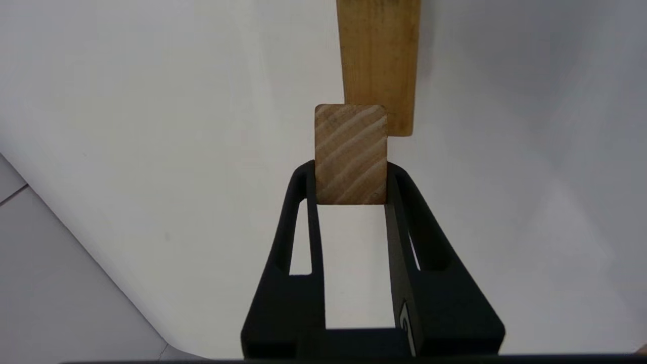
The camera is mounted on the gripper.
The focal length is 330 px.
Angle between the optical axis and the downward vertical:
44°
